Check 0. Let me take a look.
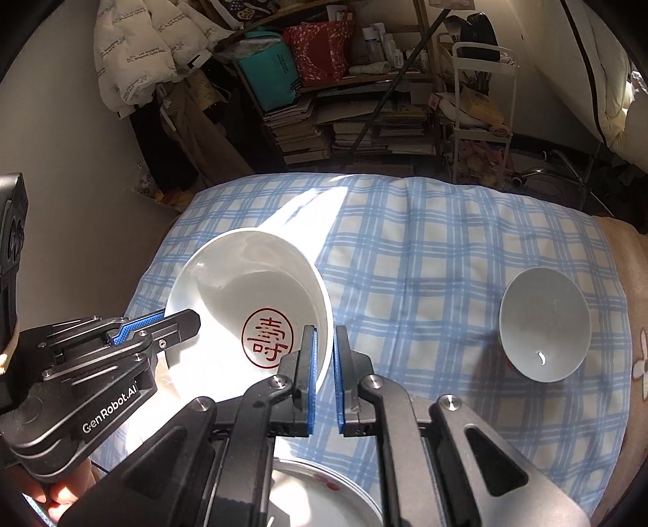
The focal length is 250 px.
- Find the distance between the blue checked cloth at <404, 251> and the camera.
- 29.1 cm
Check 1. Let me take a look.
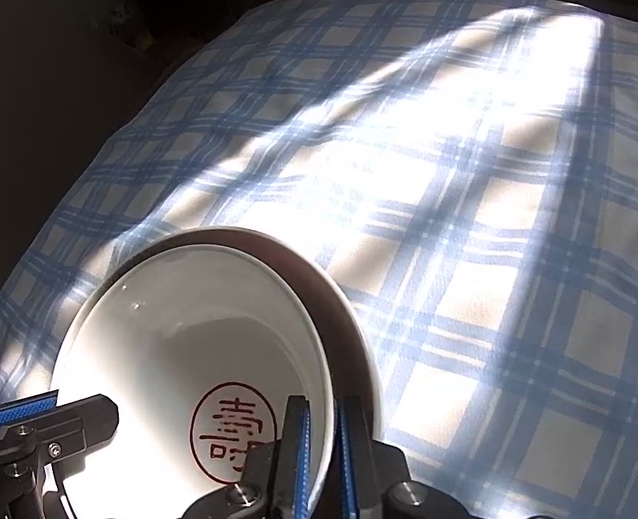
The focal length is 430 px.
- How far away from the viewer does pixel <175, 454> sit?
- 15.5 cm
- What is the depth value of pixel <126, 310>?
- 16.0 cm
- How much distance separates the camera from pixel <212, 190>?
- 26.5 cm
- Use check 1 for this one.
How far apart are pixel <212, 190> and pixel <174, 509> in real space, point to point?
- 18.8 cm
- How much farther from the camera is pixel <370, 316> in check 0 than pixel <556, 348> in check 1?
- 11.1 cm
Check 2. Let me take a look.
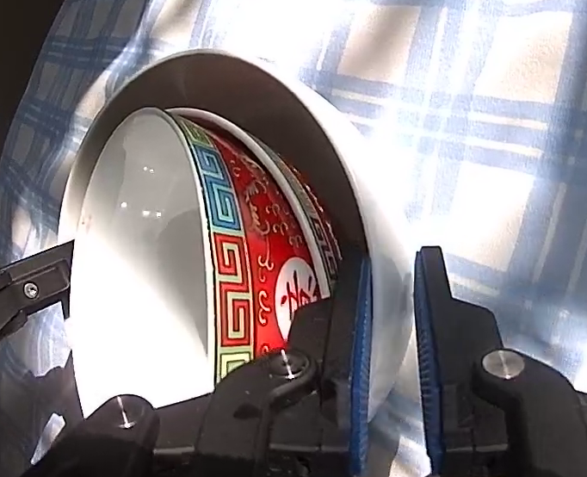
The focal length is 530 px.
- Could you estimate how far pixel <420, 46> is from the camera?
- 16.5 cm
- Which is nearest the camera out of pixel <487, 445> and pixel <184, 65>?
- Pixel <487, 445>
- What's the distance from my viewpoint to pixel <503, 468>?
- 7.0 cm
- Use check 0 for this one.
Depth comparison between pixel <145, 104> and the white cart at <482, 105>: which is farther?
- Pixel <145, 104>
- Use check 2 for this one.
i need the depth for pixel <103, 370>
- 18.4 cm
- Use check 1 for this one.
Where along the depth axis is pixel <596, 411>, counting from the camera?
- 13.6 cm
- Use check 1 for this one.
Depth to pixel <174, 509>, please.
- 13.7 cm
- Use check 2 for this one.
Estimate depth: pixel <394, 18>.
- 17.2 cm
